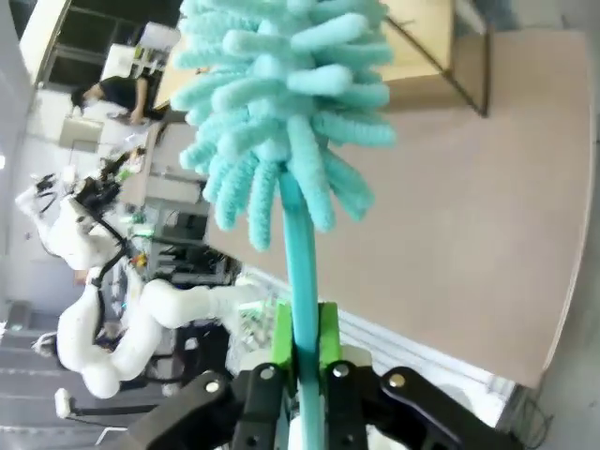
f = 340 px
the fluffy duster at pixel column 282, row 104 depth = 0.1 meters.
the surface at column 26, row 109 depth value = 4.3 meters.
